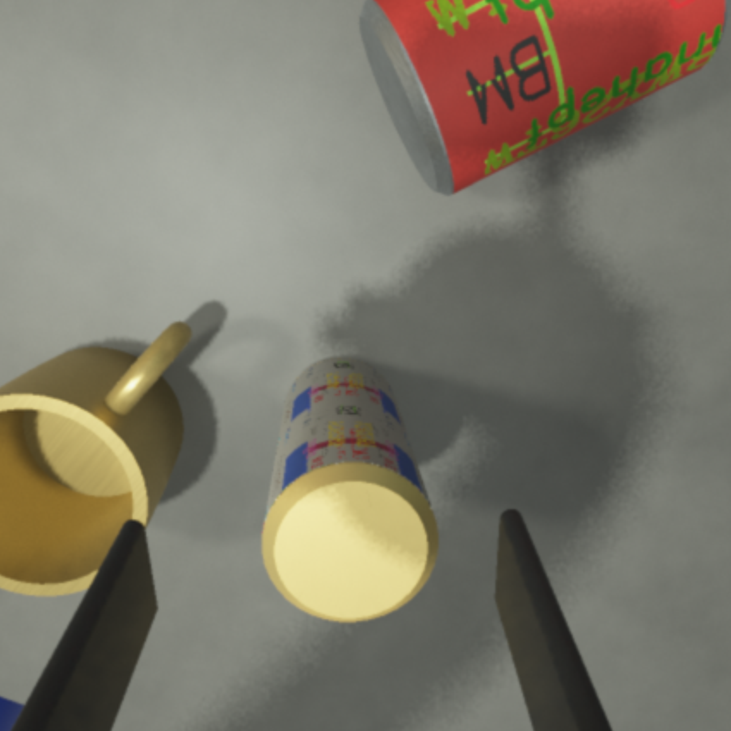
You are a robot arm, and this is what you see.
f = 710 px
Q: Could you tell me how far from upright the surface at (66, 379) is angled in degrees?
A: 1
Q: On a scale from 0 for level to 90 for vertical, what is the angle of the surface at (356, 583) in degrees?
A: 0
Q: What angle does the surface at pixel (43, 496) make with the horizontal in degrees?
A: 88
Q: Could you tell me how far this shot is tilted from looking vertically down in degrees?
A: 15
